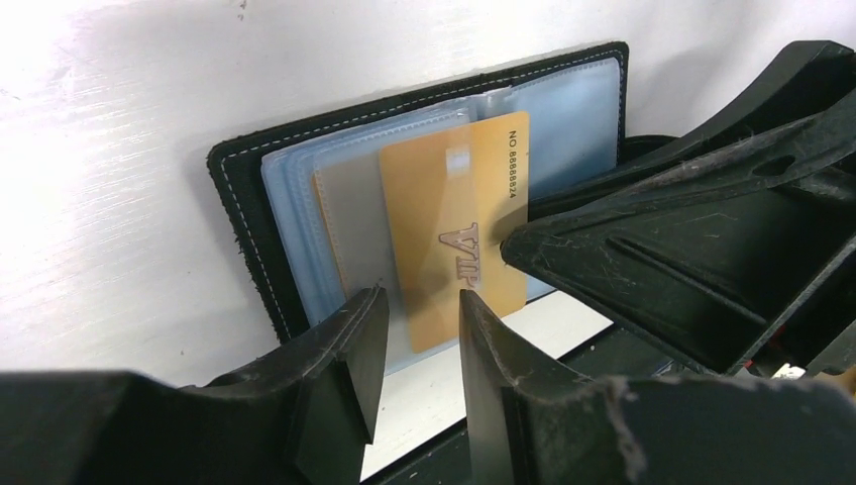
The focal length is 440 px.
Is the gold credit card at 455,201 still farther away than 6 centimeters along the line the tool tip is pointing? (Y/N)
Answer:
N.
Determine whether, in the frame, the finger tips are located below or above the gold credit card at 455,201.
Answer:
Below.
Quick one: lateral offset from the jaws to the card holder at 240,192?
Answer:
2 inches left.
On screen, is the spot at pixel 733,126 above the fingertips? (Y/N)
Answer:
Y.
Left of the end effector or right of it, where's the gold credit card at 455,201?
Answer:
Right.
